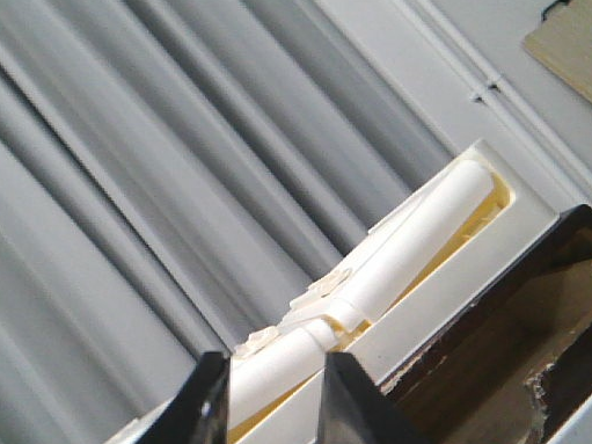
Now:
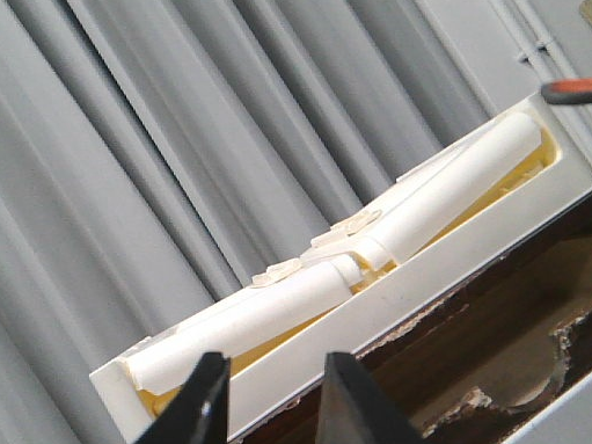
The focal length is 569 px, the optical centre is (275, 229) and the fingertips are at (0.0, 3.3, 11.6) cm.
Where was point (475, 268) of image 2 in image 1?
[448, 318]
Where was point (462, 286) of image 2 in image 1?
[438, 338]
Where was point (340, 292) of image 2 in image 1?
[317, 358]
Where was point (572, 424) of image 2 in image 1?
out of view
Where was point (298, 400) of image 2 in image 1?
out of view
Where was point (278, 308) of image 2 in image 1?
[258, 381]
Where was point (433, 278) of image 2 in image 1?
[409, 333]
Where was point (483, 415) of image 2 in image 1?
out of view
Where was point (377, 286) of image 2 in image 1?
[353, 348]
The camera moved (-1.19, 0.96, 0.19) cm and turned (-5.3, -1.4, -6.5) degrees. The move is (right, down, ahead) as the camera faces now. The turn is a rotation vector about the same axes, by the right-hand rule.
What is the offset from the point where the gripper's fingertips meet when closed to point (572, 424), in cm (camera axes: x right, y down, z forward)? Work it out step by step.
Match in image 1: out of view, so can't triangulate
Estimated depth ~ 22.8 cm
Right of the camera ~ 11.8 cm
Down from the camera ~ 7.7 cm
From the fingertips = (right, down, depth) - fingertips = (11.8, 7.7, 22.8) - (0.0, 3.3, 11.6) = (11.8, 4.4, 11.2) cm
Between the fingers? no
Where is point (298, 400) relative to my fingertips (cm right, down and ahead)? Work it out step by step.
Match in image 1: out of view, so can't triangulate
Estimated depth ~ 30.9 cm
Right of the camera = (x - centre x) * depth / focal length = (298 - 275) * 30.9 / 569 = 1.2 cm
Down from the camera = (y - centre y) * depth / focal length = (400 - 229) * 30.9 / 569 = 9.3 cm
From the fingertips = (right, down, depth) - fingertips = (1.2, 9.3, 30.9) - (0.0, 3.3, 11.6) = (1.2, 6.0, 19.3) cm
Between the fingers? no
